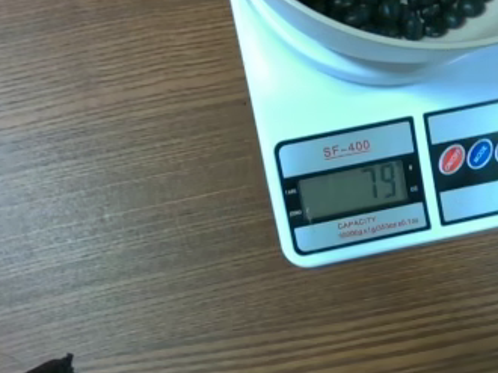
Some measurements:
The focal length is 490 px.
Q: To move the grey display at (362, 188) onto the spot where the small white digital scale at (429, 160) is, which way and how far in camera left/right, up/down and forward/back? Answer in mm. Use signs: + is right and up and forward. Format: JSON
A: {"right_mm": 32, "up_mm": 13, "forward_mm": 1}
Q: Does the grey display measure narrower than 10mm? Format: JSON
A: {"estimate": false}
